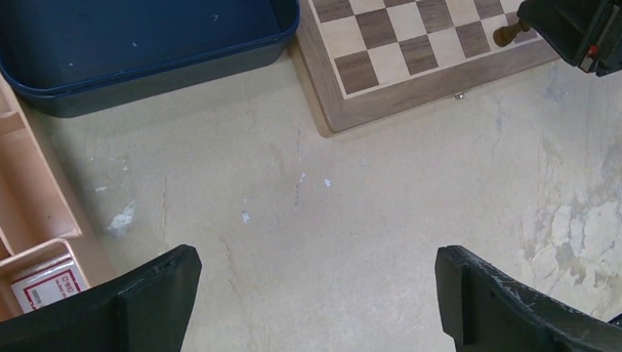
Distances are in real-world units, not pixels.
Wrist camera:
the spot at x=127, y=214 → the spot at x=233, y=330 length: 113 millimetres.
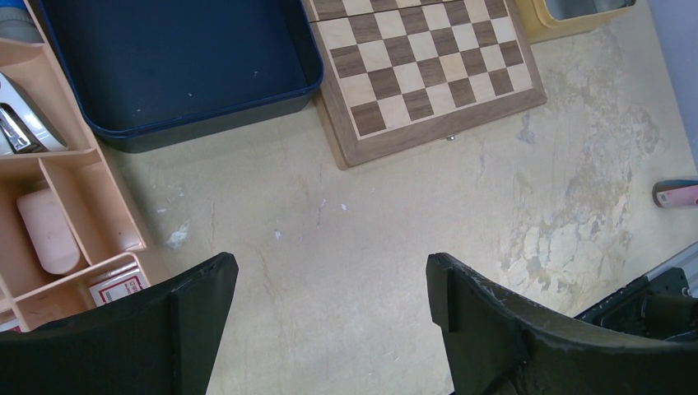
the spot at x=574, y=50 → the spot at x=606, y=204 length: 227 millimetres.
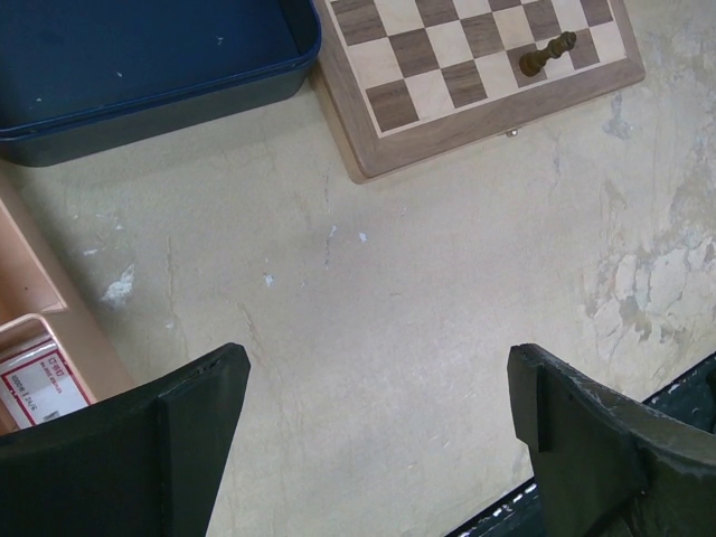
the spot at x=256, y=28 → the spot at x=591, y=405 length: 318 millimetres.
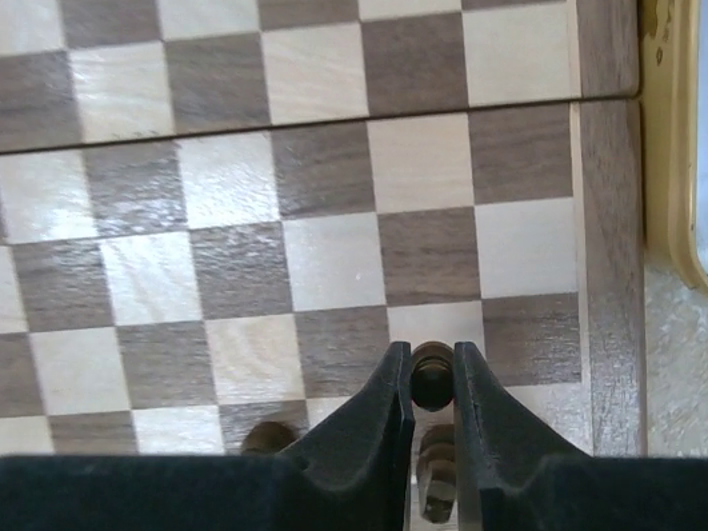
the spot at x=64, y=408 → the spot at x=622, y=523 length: 219 millimetres.
